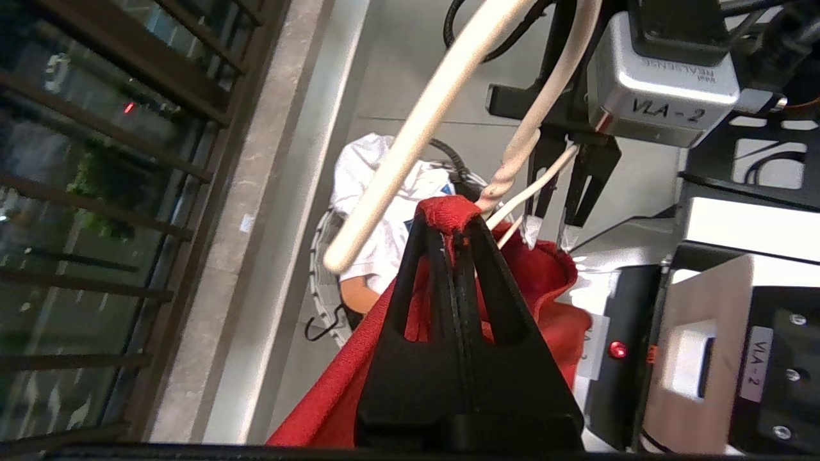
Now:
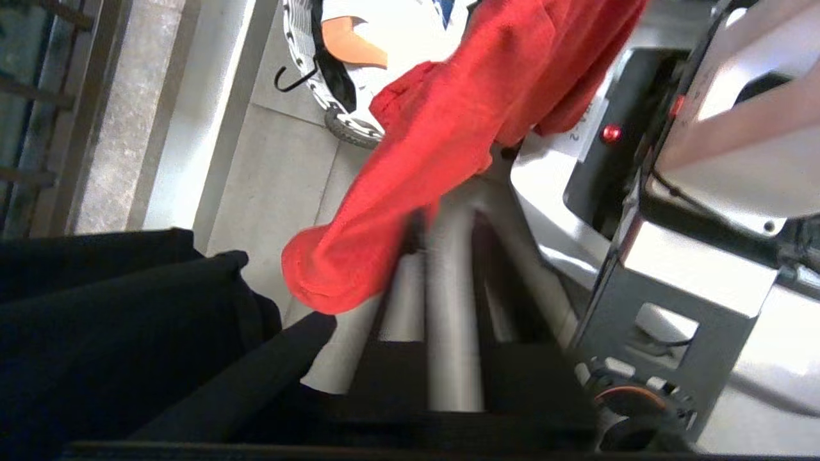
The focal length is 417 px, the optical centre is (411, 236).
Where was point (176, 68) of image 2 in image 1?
[232, 316]
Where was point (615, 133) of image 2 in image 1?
[622, 352]
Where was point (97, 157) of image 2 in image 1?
[165, 399]
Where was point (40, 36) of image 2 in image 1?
[134, 311]
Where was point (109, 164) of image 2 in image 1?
[173, 405]
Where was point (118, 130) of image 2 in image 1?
[184, 374]
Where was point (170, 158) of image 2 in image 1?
[226, 389]
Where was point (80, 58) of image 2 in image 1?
[160, 322]
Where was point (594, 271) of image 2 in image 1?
out of view
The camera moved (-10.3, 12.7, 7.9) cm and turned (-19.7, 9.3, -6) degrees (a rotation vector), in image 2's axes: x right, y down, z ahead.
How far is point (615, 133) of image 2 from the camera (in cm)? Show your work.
In image 1: (622, 352)
Lens distortion: small
Corrected for the turn = (622, 352) rotated by (19.7, -9.3, 6) degrees = (531, 219)
Parallax in y = 219 − 133 = 86 px
Pixels from centre = 219 − 236 = -17 px
Depth = (focal length × move down − pixels from centre × move ahead) / parallax = (417 × 12.7 − (-17) × 7.9) / 86 = (5295.9 − (-134.3)) / 86 = 5430.2 / 86 = 63.1 cm
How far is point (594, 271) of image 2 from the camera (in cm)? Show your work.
In image 1: out of view, so can't triangulate
Depth ≈ 64.2 cm
